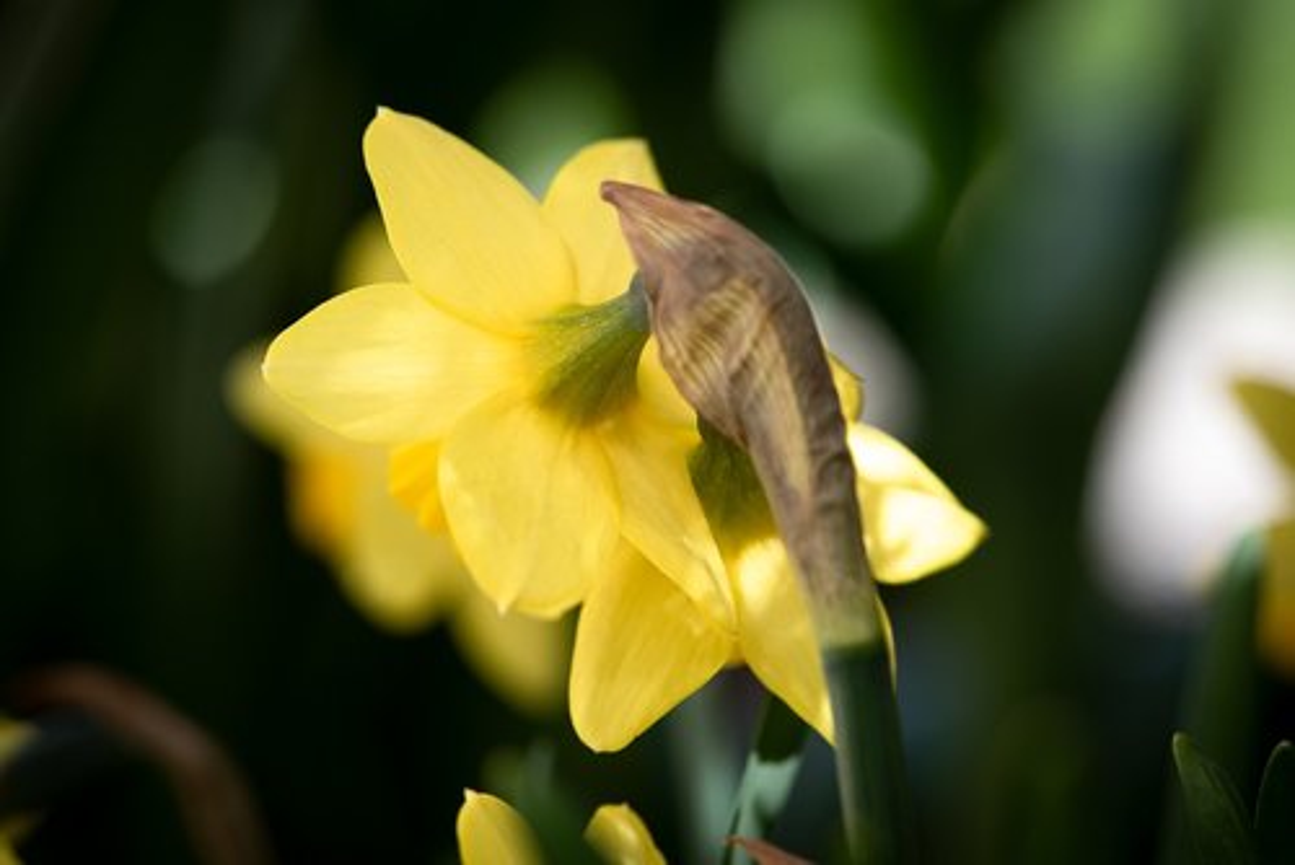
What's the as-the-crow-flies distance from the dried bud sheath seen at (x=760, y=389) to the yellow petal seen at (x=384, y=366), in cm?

4.6 cm.

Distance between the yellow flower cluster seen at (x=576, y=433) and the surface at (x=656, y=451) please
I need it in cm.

0.9 cm.

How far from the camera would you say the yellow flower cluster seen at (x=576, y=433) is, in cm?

29.8 cm.

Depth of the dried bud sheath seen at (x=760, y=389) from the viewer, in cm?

27.0 cm.

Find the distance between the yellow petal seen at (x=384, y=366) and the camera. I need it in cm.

29.5 cm.

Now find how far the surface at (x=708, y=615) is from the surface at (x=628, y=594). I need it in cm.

1.0 cm.

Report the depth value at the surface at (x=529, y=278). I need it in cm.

30.5 cm.

